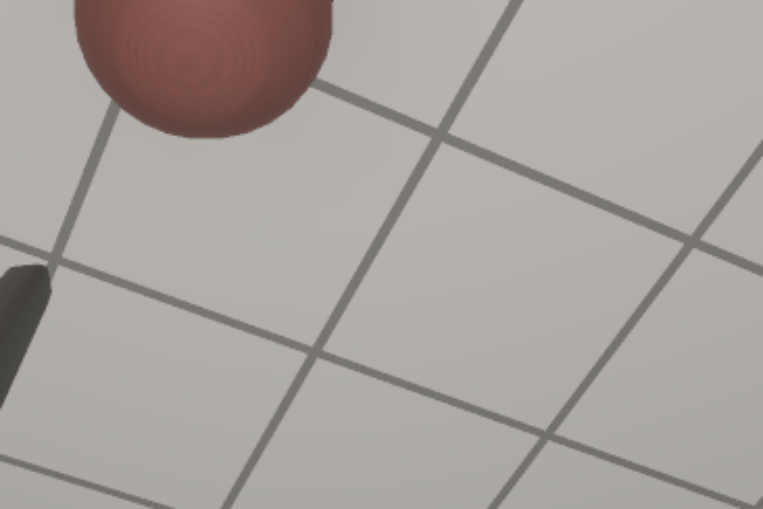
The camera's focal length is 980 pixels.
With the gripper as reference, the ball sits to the left.
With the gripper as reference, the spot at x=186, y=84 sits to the left.
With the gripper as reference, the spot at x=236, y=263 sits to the left.
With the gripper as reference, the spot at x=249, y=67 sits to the left.
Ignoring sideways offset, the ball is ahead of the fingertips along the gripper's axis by 1.6 centimeters.
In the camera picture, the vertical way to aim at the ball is up.
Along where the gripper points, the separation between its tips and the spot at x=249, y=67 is 1.7 centimeters.
